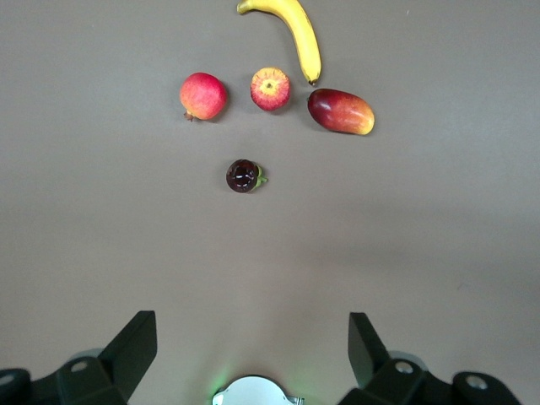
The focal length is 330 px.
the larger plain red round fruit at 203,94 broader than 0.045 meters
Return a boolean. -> true
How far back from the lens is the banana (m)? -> 0.562 meters
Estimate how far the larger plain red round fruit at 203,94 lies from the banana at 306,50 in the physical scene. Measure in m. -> 0.193 meters
